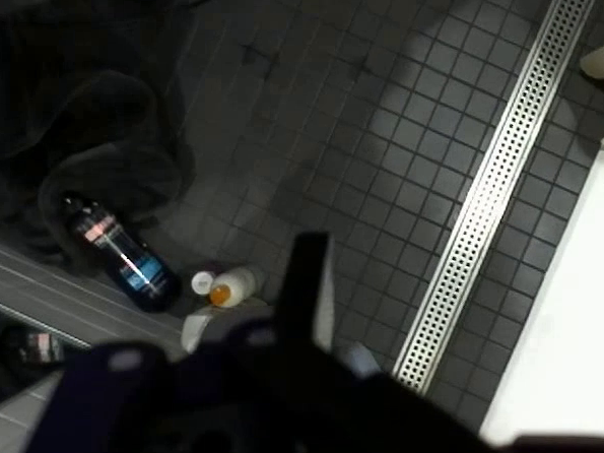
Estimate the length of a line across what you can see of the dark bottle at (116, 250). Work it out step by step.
Actual span ~ 26.0 cm
Edges: (64, 198), (170, 304)
Apparent span = sqrt((170 - 64)**2 + (304 - 198)**2) = 150 px
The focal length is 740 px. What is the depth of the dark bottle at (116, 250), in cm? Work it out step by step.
Distance = focal length * actual span / apparent span = 740 * 26.0 / 150 = 128.3 cm
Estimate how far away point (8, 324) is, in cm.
126.4
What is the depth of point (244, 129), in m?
1.40
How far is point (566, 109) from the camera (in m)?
1.39
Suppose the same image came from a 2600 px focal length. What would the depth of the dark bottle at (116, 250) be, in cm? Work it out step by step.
Distance = focal length * actual span / apparent span = 2600 * 26.0 / 150 = 450.7 cm
